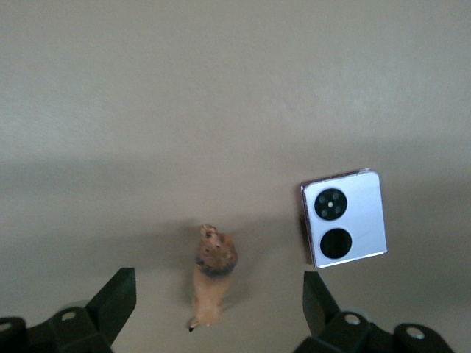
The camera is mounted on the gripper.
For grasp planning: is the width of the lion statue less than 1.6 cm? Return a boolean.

False

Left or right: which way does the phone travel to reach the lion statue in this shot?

Left

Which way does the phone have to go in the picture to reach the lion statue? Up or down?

Down

